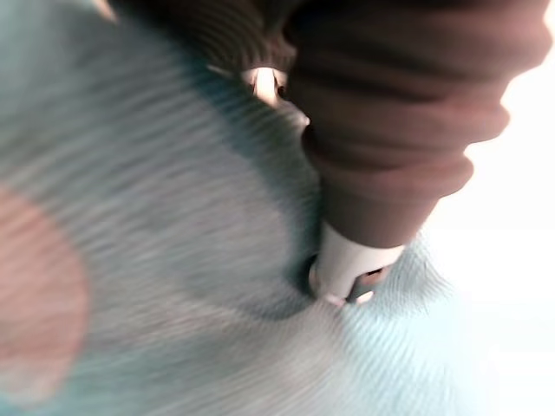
1. Range to the point at [29, 259]? Use inches.
Around 5.5 in.
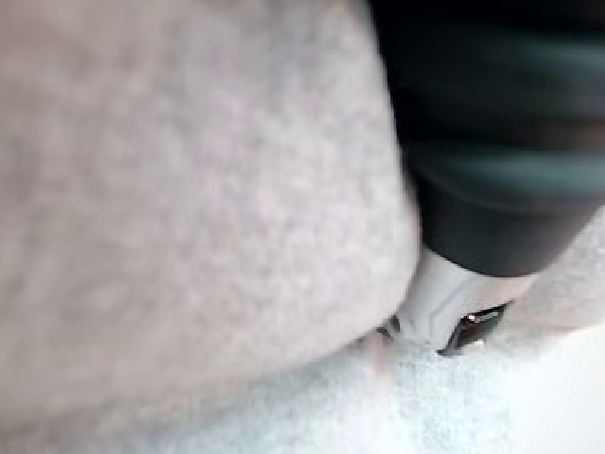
2. Range to the point at [338, 303]? Use inches.
Around 3.1 in.
